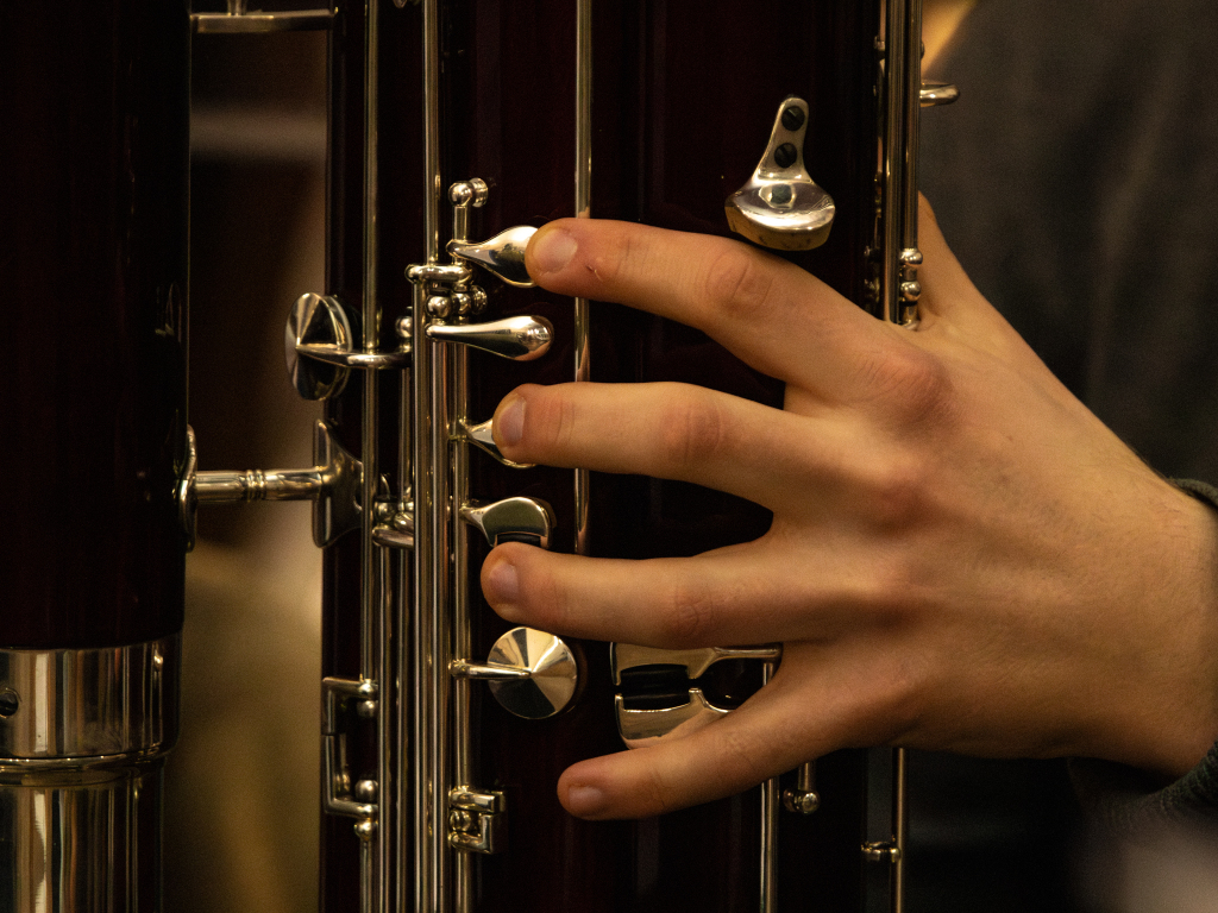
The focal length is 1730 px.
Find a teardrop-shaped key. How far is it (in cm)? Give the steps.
Pixel: (783, 191)
Edge pixels: (778, 250), (791, 96)
Size in pixels = √((791 − 778)² + (250 − 96)²) = 155 px
Actual size ≈ 3.8 cm
Distance from the camera = focal length × actual size / size in pixels = 1730 × 3.8 / 155 = 42.4 cm
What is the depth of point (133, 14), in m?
0.453
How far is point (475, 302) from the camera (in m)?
0.445
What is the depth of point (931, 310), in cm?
49.4
